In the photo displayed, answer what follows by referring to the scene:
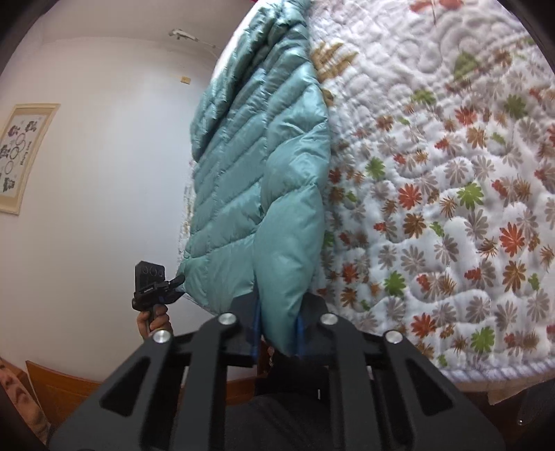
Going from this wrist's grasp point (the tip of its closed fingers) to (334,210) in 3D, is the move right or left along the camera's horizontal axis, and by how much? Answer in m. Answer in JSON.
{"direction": "right", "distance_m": 0.038}

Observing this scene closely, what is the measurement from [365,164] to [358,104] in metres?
0.054

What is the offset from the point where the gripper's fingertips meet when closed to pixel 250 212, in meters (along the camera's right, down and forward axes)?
(-0.031, -0.052, 0.095)

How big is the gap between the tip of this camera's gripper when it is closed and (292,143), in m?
0.097

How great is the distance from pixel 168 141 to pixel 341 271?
5.289ft

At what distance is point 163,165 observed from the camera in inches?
50.76

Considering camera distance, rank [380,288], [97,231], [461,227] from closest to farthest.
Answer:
[461,227] < [380,288] < [97,231]

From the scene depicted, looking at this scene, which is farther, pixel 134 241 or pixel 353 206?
pixel 134 241

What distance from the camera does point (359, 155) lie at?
131mm

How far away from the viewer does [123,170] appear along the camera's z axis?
110.6 centimetres

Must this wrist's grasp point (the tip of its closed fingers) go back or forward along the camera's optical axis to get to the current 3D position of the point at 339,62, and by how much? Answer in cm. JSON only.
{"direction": "forward", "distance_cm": 2.8}

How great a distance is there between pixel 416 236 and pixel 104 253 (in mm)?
1433

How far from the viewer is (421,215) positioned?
0.312 feet

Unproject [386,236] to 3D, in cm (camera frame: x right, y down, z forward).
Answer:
(6.2, 0.5, 11.1)

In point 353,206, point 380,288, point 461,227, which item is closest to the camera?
point 461,227

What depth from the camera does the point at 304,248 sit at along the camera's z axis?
0.108 metres

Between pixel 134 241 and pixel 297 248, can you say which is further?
pixel 134 241

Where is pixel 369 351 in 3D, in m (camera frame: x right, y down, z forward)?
(0.036, 0.049, 0.069)

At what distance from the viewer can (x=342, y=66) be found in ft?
0.503

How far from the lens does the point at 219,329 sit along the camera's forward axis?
77 millimetres

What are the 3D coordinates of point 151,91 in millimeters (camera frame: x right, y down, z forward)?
(-1048, -1124, 1260)

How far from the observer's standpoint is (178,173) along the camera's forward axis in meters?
1.348

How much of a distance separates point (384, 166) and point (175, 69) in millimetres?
2163

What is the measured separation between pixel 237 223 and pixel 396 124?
0.193 metres

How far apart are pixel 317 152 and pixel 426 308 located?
11.2 centimetres

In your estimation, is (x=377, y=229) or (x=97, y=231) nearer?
(x=377, y=229)

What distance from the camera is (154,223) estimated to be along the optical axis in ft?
3.933
